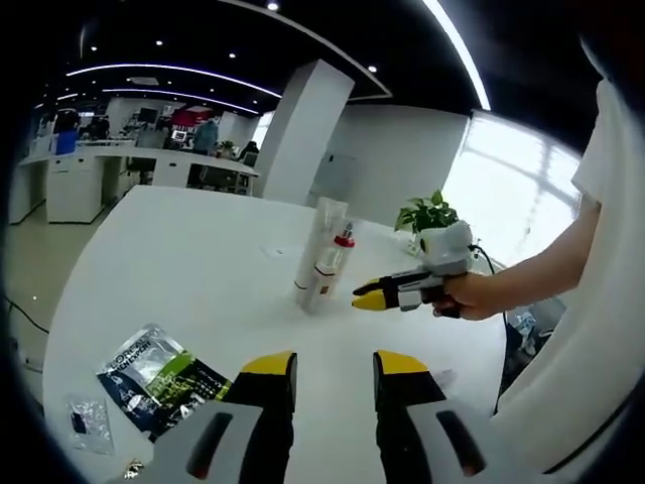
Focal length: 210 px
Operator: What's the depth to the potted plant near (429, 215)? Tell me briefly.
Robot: The potted plant near (429, 215) sits about 990 mm away.
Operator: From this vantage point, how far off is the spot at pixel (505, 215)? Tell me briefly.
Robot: I'd estimate 1738 mm.
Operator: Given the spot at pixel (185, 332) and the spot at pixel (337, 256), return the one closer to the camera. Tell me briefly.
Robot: The spot at pixel (185, 332), by the look of it.
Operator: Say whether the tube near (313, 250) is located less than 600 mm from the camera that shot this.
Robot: Yes.
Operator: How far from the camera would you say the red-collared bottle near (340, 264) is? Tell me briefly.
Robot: Somewhere near 342 mm.
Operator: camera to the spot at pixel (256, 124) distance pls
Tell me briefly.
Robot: 4833 mm.
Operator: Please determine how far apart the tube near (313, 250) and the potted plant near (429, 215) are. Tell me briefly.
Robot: ~865 mm
